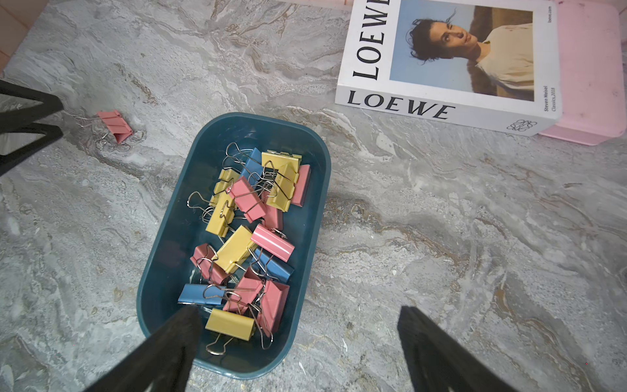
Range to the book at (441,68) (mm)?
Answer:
291 mm
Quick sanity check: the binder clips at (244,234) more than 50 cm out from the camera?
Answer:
no
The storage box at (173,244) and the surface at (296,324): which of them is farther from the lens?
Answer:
the storage box at (173,244)
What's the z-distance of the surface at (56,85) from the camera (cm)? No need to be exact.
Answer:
38 cm
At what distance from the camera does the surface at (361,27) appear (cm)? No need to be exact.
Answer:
32 cm
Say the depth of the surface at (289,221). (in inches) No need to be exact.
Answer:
12 in
